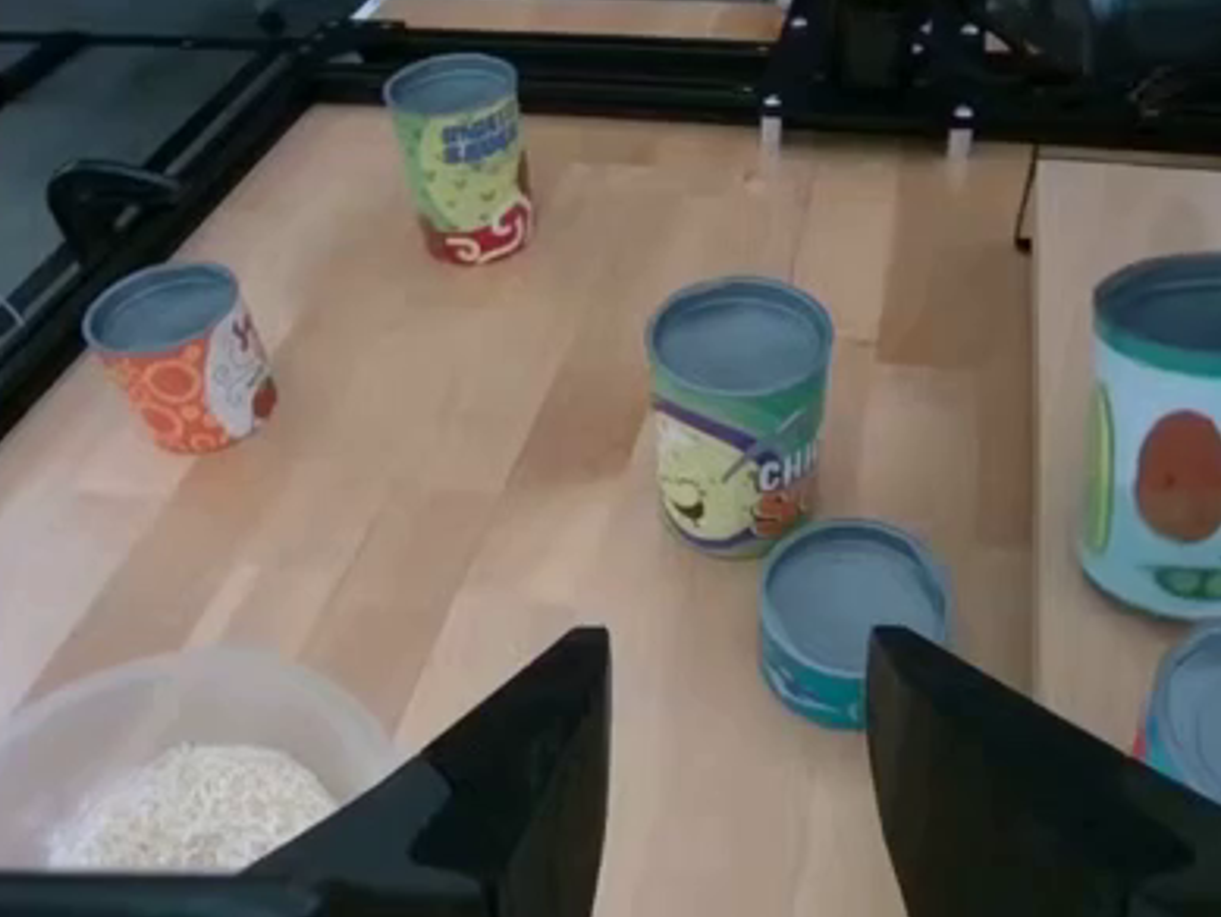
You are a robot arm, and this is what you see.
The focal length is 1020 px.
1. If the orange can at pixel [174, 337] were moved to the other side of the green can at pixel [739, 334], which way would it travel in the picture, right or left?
right
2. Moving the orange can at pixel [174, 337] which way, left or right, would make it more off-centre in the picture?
left
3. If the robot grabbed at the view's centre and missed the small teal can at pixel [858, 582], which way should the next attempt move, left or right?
right
